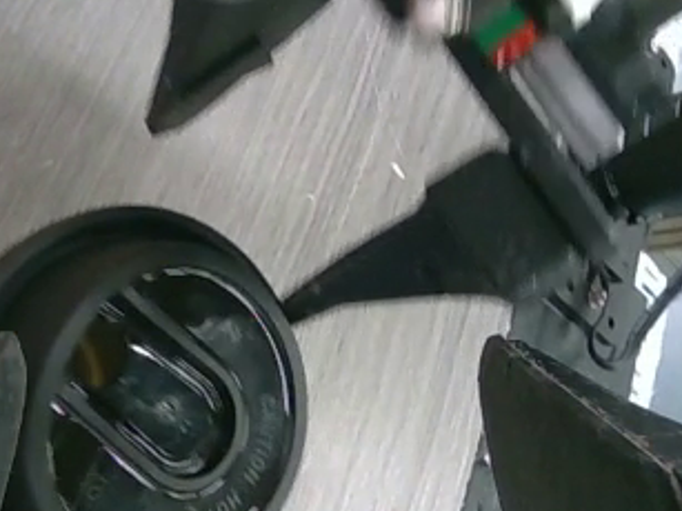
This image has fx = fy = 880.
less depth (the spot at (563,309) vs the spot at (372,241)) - The spot at (372,241)
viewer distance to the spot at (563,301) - 44.9 cm
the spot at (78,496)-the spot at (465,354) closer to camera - The spot at (78,496)
